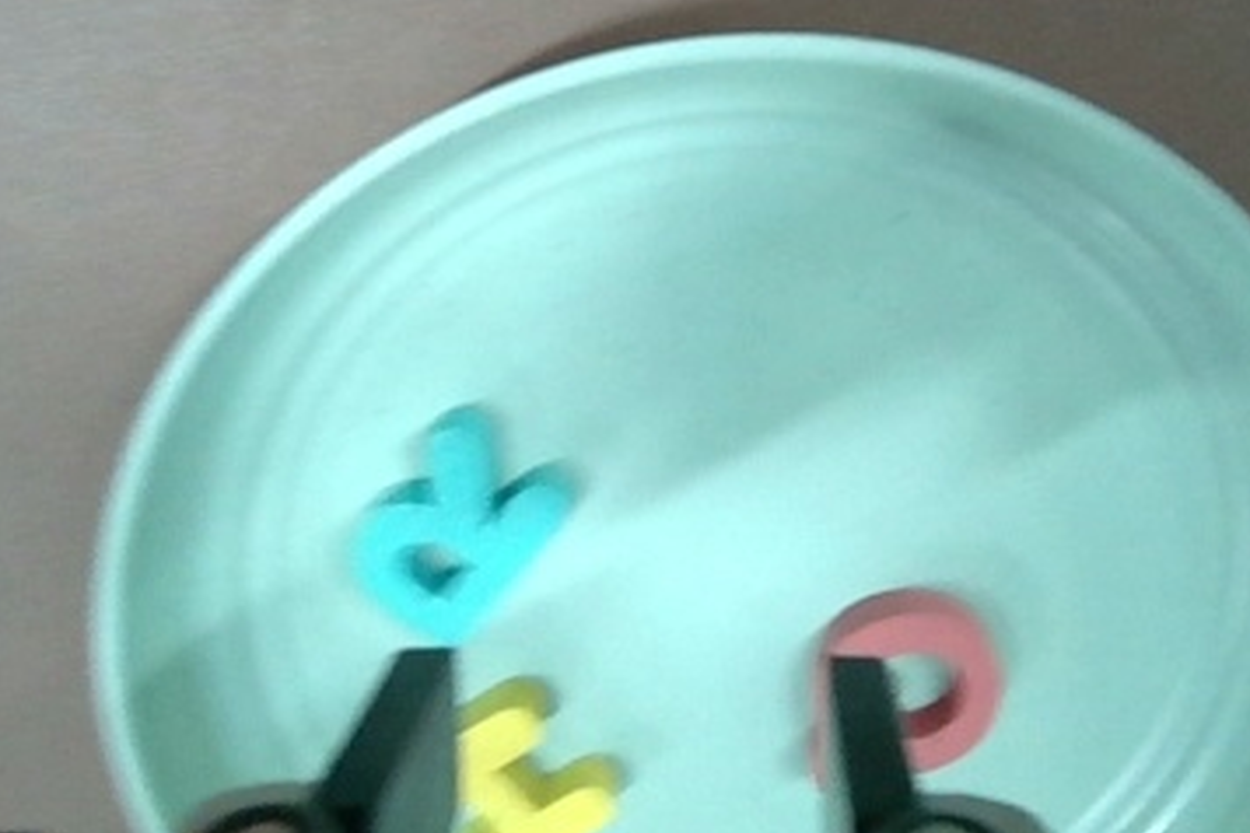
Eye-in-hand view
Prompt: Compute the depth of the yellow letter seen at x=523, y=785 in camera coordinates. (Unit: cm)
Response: 23.3

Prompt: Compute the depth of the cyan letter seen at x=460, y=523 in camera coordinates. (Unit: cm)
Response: 21.5

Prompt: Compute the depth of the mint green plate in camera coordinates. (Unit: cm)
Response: 21.2

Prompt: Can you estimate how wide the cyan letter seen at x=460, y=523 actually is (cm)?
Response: 2.5

